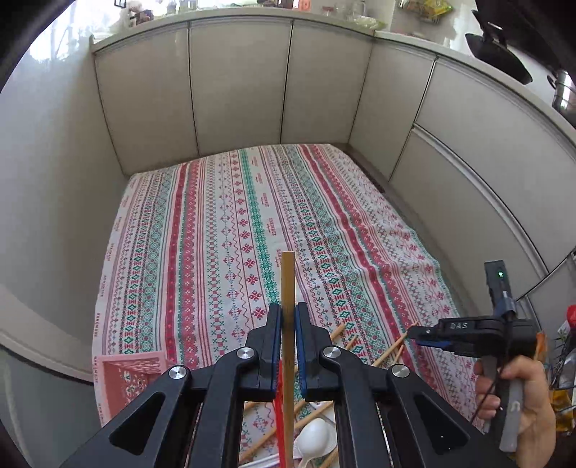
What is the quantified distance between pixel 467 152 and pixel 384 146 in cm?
43.4

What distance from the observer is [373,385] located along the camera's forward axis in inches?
2.58

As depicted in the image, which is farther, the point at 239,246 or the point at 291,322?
the point at 239,246

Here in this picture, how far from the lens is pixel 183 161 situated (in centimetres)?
90.6

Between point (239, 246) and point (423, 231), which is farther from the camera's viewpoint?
point (423, 231)

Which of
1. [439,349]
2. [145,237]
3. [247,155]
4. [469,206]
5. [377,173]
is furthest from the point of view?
[377,173]

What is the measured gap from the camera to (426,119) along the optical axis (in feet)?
1.976

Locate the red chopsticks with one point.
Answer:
(280, 413)

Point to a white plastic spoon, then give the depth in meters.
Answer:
[315, 437], 0.196 meters

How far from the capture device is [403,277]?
34.5 cm

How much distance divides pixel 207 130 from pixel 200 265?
0.786 m

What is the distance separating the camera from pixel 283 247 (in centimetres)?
36.3

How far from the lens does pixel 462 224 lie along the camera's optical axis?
60.6 cm

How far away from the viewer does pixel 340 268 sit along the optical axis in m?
0.351

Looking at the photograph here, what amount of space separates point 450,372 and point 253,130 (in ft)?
3.596

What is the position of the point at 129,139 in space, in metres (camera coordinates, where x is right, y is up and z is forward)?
(-0.706, 0.501, 0.696)

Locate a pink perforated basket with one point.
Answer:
(126, 377)

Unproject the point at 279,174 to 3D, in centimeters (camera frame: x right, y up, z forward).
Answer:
(-2.2, 17.6, 47.7)

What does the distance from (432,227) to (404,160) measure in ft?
1.005

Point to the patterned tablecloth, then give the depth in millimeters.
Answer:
[223, 223], 380 millimeters

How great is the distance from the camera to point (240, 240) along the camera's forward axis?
0.364 metres

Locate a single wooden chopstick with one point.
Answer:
(288, 306)
